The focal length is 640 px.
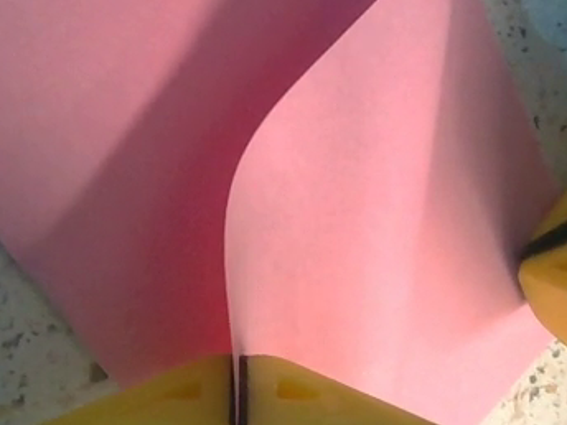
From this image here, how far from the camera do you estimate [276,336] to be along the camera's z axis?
0.112 metres

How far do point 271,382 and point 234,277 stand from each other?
0.026m

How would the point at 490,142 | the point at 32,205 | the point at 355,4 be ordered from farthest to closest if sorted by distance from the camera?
1. the point at 490,142
2. the point at 355,4
3. the point at 32,205

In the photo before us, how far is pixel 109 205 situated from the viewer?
3.58 inches

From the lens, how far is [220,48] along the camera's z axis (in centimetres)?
9.6

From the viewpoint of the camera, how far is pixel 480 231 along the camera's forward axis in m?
0.134

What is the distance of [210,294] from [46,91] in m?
0.040

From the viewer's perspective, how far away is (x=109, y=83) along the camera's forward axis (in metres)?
0.088

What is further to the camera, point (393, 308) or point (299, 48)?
point (393, 308)

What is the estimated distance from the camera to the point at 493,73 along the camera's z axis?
0.418 ft

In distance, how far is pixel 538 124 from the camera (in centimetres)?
13.7

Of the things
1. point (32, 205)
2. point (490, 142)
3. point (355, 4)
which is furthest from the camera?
point (490, 142)

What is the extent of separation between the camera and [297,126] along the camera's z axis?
106 mm

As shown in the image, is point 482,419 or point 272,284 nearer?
point 272,284

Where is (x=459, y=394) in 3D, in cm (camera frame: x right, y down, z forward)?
(3.6, 3.7, 13.9)

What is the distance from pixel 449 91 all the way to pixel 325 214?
0.115 ft

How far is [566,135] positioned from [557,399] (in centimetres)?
6.2

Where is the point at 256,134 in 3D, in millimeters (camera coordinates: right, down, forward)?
(-4, -13, 102)

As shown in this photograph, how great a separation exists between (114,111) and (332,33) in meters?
0.040

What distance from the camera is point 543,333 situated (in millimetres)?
150

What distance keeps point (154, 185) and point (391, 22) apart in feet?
0.169

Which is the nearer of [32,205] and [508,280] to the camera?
[32,205]

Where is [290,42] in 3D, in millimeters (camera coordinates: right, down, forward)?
(1, -28, 103)
